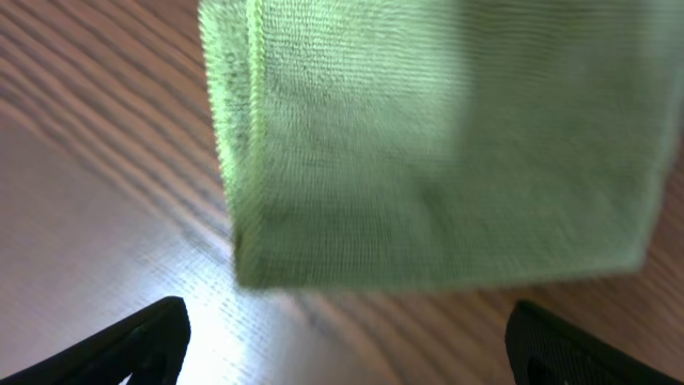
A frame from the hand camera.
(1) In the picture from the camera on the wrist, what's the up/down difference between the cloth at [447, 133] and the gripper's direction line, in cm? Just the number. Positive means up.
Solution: 2.5
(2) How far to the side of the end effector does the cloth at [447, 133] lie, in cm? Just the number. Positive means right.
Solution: 4.9
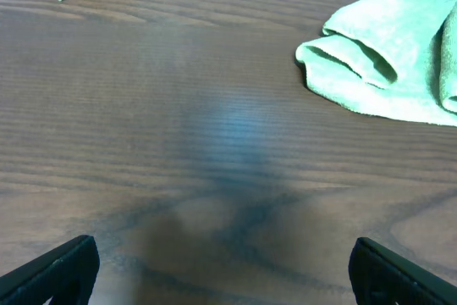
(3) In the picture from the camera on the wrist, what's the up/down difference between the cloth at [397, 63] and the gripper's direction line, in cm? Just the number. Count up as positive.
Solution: 3.6
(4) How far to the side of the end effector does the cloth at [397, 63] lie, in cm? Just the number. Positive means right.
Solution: 16.4
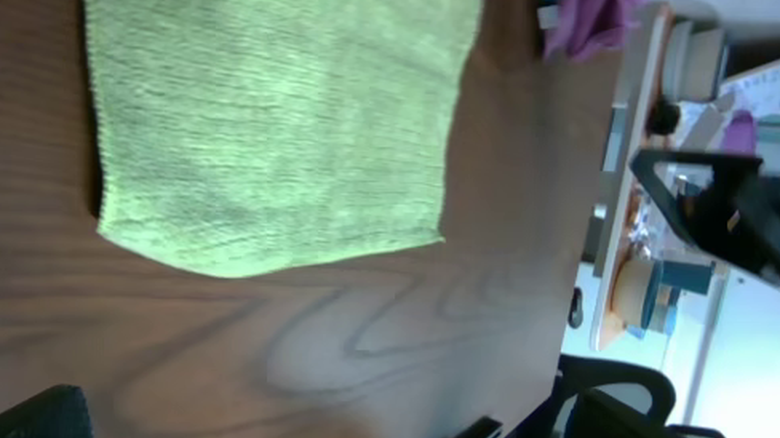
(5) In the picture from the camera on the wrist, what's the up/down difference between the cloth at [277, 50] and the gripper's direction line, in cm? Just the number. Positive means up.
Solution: 3.8
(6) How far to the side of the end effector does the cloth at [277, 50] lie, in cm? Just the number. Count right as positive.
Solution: -2.2
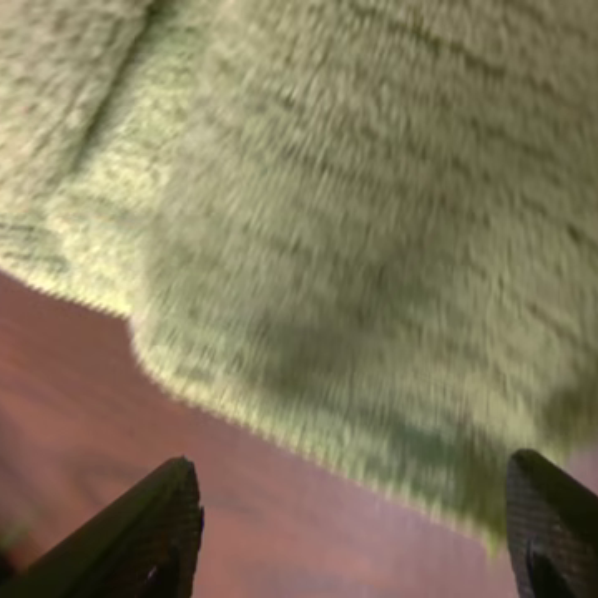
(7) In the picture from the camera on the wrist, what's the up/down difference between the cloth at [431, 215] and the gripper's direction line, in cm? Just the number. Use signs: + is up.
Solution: 4.6
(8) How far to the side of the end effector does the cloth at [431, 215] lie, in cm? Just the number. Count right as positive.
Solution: 1.5
